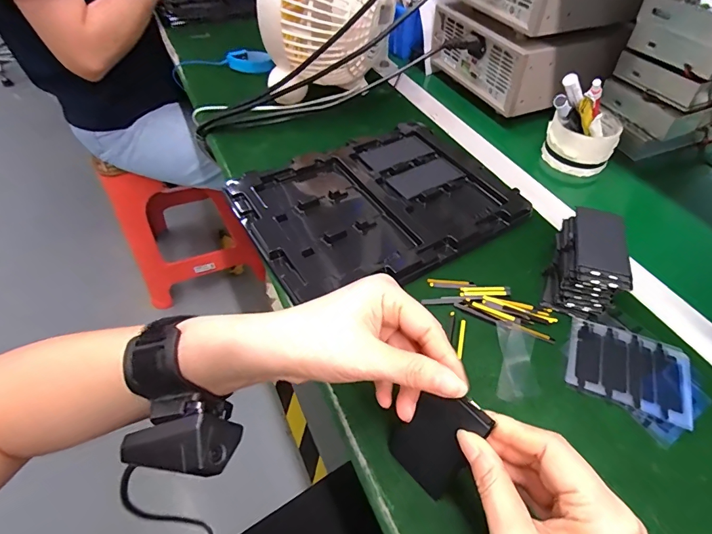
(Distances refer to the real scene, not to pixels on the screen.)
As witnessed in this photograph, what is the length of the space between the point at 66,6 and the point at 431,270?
0.70m

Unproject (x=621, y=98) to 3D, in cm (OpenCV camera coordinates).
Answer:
(37.7, -23.9, 53.4)

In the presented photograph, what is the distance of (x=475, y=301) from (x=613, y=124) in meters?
0.35

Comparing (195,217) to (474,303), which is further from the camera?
(195,217)

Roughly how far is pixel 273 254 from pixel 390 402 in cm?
20.3

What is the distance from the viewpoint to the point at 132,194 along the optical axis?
3.542 ft

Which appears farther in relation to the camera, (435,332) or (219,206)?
(219,206)

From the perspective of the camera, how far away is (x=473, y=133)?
581mm

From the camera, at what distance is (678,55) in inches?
18.35

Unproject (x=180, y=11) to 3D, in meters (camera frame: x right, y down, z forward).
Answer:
(-0.352, -0.523, 0.878)

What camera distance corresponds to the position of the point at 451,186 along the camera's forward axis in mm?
464

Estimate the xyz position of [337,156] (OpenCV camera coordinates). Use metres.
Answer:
(-0.020, -0.136, 0.506)

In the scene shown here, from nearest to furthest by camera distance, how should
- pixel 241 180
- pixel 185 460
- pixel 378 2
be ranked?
pixel 185 460, pixel 241 180, pixel 378 2

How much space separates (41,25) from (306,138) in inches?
17.75

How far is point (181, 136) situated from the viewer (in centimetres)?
94.8

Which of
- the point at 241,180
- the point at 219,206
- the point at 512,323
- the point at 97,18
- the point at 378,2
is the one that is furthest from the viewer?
the point at 219,206

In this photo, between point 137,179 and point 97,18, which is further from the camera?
point 137,179

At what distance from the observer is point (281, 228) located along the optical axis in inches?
17.18

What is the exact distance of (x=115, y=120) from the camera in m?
0.91

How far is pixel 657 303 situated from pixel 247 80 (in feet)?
2.23

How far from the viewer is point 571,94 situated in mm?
432

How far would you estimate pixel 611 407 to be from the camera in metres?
0.29

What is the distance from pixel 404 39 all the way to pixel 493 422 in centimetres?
70.6
